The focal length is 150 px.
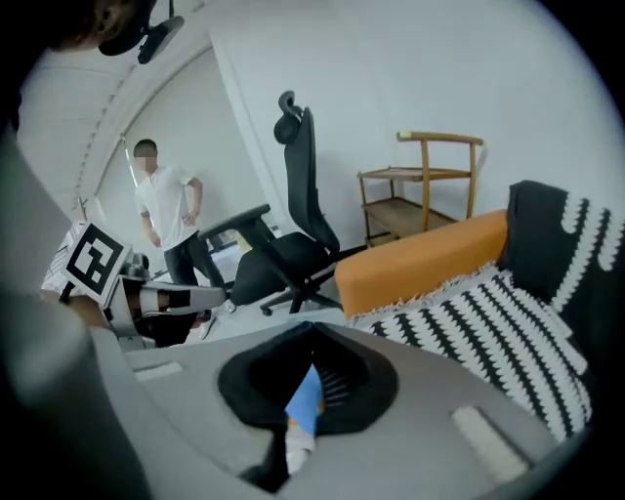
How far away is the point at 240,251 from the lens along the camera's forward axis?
1.288 metres

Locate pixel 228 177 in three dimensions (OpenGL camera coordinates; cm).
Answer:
(-72.1, 62.5, -108.0)

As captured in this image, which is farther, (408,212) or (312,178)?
(408,212)

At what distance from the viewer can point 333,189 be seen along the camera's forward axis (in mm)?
1014

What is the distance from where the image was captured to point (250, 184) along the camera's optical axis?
1.110m

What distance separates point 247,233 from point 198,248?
3.209 ft

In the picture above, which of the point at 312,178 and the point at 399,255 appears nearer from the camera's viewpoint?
the point at 399,255

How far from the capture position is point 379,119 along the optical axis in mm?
745

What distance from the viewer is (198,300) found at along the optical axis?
0.423 ft

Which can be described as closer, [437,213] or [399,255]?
[399,255]

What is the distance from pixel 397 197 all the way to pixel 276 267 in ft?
3.292

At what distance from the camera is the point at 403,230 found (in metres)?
0.608

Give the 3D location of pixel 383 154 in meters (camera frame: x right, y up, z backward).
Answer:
(0.483, 0.662, -0.858)

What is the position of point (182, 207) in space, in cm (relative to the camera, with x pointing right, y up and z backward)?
(-95.5, 31.7, -85.0)

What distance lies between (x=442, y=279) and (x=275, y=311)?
102.6 cm

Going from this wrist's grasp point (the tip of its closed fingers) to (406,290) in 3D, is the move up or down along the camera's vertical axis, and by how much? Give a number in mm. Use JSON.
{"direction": "down", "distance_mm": 36}

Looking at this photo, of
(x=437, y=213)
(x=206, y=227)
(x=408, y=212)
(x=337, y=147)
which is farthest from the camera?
(x=206, y=227)

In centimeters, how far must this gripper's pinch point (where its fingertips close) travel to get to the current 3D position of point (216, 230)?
38.7

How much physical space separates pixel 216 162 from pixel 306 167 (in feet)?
3.417

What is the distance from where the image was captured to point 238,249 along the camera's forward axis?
134.2cm

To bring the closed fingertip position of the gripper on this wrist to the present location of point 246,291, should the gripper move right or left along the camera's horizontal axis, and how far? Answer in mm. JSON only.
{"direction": "left", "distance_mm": 259}

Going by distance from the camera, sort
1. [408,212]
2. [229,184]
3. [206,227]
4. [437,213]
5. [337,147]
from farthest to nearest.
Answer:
[206,227], [229,184], [337,147], [408,212], [437,213]

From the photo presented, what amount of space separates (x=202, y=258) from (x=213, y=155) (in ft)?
2.878

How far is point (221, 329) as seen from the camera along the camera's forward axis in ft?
3.418

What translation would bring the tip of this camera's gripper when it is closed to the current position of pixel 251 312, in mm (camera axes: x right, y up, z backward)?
(-497, -449, -1006)

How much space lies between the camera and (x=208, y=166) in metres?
1.028

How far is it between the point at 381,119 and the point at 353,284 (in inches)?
43.49
